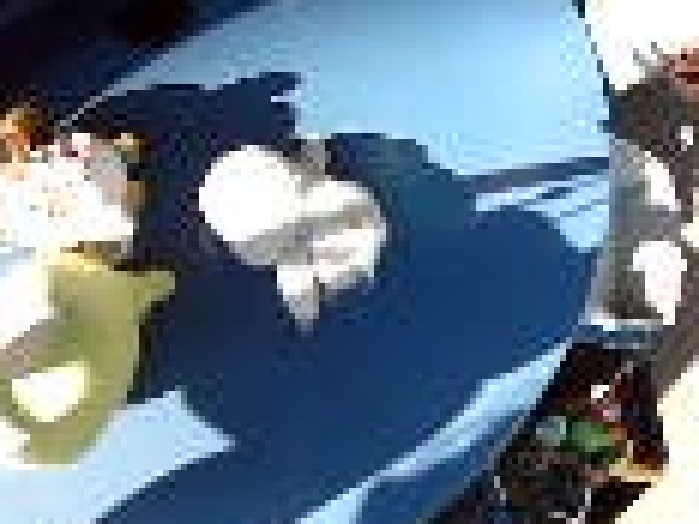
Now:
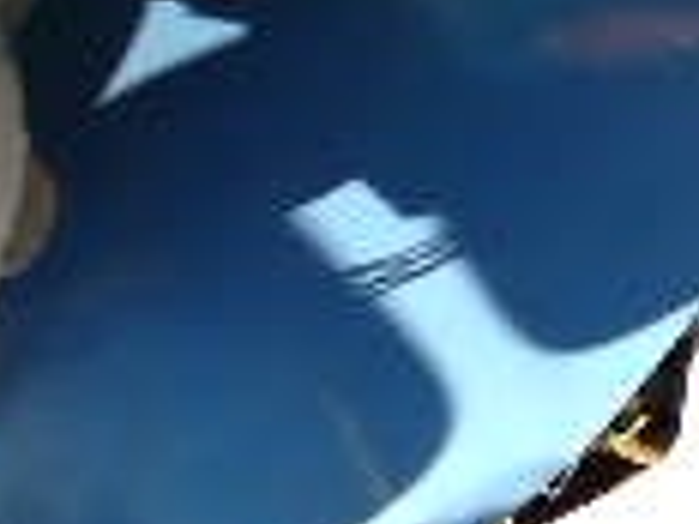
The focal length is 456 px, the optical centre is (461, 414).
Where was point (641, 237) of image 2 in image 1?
[541, 282]
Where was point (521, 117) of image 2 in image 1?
[481, 248]
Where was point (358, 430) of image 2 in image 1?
[450, 369]
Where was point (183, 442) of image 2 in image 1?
[390, 374]
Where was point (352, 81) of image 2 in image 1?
[428, 247]
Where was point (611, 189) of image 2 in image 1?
[522, 266]
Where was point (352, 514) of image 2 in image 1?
[453, 410]
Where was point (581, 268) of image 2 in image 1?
[519, 298]
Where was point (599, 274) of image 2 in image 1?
[527, 299]
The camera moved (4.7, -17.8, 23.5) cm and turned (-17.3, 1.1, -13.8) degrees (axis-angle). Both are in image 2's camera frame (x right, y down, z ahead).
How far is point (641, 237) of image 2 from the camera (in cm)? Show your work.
Match in image 1: (541, 282)
Lens distortion: too large to triangulate
Estimated depth ≈ 19.2 cm
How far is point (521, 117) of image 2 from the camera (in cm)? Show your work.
Match in image 1: (481, 248)
Lens distortion: too large to triangulate
Estimated depth ≈ 14.1 cm
